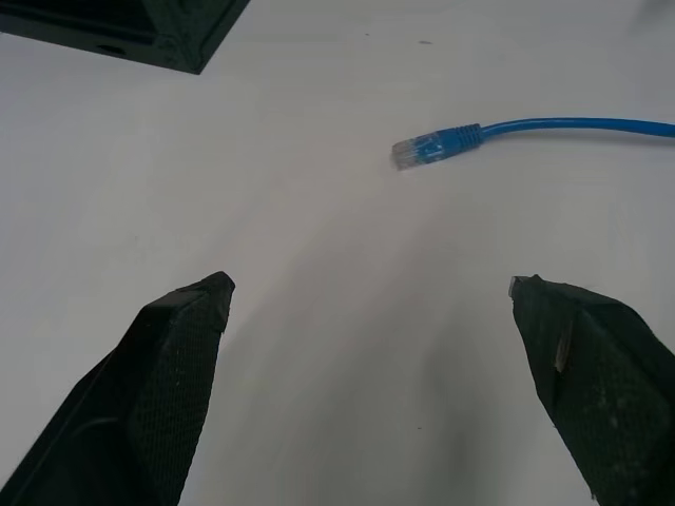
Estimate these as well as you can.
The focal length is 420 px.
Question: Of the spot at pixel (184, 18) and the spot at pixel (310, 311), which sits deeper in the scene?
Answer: The spot at pixel (184, 18)

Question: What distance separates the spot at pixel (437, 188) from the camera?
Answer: 18.6 cm

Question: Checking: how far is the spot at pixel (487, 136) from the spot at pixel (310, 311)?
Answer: 11.4 cm

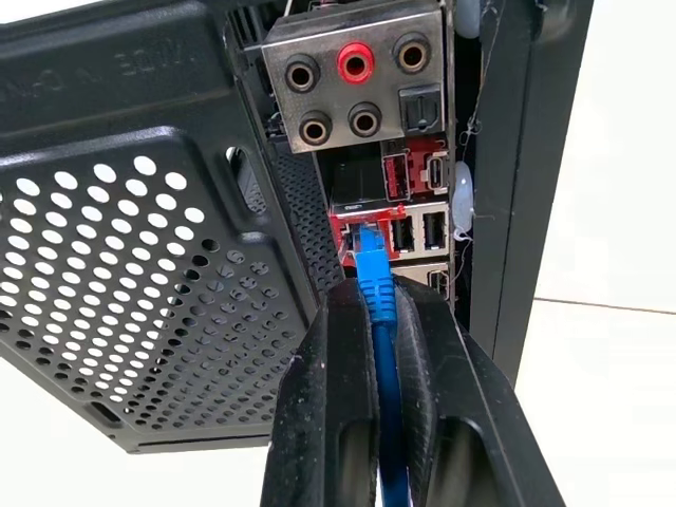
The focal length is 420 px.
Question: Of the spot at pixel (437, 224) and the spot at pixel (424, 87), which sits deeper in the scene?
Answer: The spot at pixel (437, 224)

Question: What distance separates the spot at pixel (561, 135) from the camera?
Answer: 9.2 cm

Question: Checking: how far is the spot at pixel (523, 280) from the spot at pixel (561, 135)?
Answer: 4.6 cm

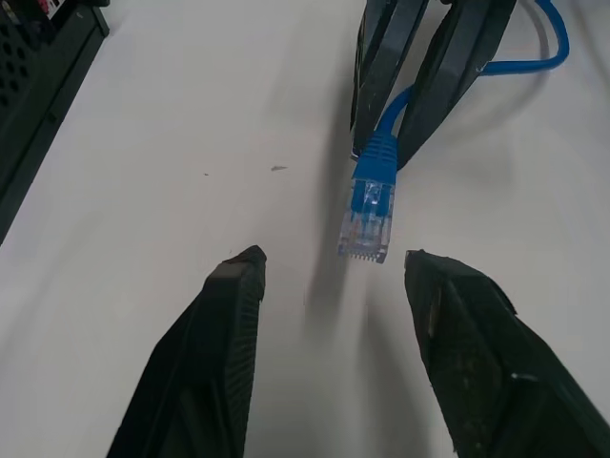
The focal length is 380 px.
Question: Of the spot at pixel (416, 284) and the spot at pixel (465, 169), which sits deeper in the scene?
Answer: The spot at pixel (465, 169)

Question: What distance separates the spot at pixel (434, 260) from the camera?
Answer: 9.6 cm

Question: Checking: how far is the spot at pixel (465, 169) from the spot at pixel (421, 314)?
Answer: 9.3 cm

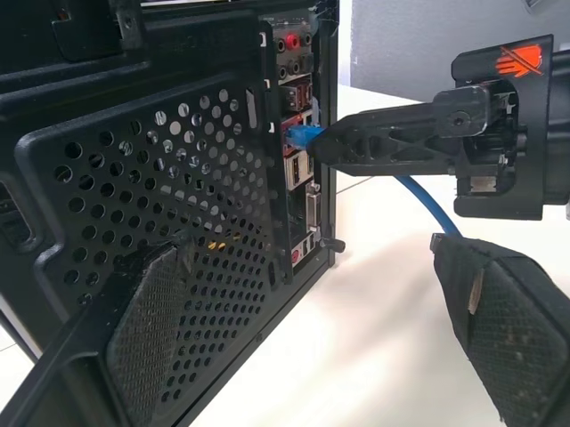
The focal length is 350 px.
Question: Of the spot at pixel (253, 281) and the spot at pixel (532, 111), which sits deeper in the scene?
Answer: The spot at pixel (253, 281)

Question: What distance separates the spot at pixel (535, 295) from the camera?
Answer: 6.4 cm

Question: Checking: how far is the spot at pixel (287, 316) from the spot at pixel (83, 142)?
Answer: 17.6 cm

